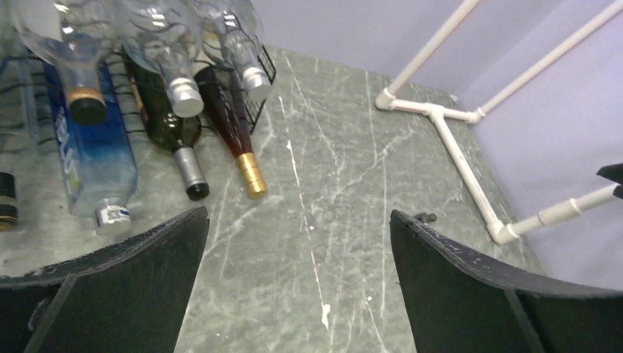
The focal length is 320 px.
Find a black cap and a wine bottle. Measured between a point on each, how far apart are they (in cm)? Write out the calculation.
Black cap: pixel (87, 109), depth ≈ 28.5 cm
Wine bottle: pixel (219, 86), depth ≈ 49.9 cm
Difference in the image plane ≈ 10.1 cm
Depth difference = 49.9 − 28.5 = 21.4 cm
Total distance = √(difference in the image plane² + depth difference²) = √(10.1² + 21.4²) = 23.7 cm
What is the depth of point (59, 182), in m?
0.40
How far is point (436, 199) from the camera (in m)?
0.69
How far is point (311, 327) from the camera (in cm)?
43.4
